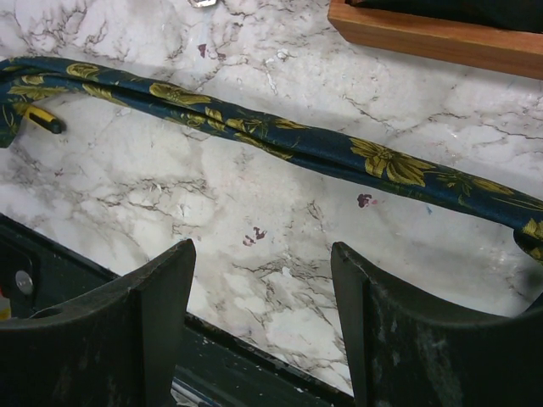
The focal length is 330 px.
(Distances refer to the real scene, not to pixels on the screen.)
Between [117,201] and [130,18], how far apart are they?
150 millimetres

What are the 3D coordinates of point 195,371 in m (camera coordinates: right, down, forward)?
(-0.071, 0.149, 0.297)

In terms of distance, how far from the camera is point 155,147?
0.874 ft

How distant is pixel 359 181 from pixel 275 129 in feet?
0.169

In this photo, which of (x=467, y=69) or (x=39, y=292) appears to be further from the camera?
(x=39, y=292)

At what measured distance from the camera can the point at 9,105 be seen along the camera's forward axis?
0.290 meters

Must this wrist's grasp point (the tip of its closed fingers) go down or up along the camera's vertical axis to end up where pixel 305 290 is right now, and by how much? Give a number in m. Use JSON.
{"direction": "down", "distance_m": 0.040}

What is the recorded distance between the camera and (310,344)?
0.242 meters

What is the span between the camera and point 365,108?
0.196 m

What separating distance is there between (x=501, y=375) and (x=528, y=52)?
0.133 metres

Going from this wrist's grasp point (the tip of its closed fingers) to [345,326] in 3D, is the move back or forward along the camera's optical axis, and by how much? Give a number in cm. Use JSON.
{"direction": "back", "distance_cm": 3.1}

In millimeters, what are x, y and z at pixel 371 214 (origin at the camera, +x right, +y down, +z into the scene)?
(60, 5, 206)

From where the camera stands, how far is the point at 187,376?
303 mm

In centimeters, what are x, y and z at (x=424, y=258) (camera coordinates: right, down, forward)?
(9.0, 3.1, 19.8)

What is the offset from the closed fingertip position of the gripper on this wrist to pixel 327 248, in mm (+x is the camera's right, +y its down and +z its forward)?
(42, 9, 73)

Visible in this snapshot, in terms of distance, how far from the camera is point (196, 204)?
0.855 feet

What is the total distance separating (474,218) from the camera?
7.21 inches

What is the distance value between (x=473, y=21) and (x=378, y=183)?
7.5cm

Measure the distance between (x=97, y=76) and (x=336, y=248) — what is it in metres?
0.200

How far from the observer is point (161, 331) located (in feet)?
0.349

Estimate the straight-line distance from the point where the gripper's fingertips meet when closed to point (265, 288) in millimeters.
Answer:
109

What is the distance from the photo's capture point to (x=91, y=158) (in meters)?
0.300

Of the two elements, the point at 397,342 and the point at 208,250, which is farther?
the point at 208,250

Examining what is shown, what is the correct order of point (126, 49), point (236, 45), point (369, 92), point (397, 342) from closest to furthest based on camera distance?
point (397, 342) → point (369, 92) → point (236, 45) → point (126, 49)

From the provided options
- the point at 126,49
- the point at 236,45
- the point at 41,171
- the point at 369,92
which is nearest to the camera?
the point at 369,92

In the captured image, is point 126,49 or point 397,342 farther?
point 126,49

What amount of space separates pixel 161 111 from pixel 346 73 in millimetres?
119
